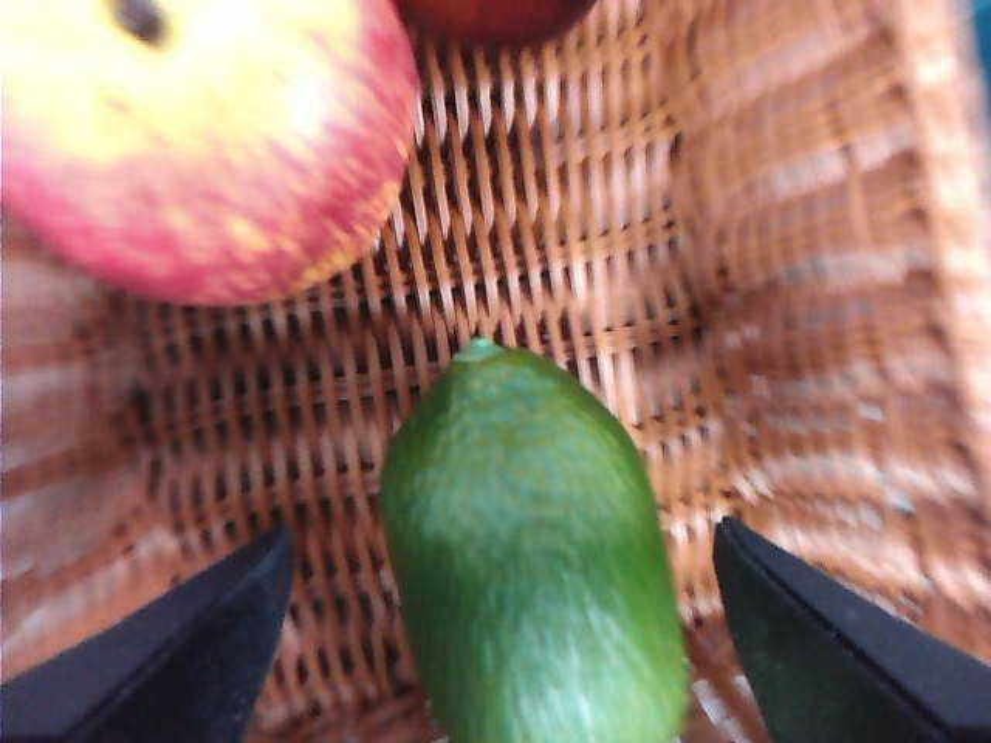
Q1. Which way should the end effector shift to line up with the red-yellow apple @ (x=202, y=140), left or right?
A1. left

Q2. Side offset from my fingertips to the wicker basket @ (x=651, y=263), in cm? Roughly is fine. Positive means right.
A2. 3

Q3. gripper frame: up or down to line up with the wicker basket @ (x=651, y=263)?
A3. up

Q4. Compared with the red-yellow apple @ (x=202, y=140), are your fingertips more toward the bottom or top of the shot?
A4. bottom

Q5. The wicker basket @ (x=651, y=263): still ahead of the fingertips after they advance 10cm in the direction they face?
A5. no

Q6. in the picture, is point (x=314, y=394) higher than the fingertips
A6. yes

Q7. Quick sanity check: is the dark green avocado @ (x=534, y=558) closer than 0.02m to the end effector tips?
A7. yes

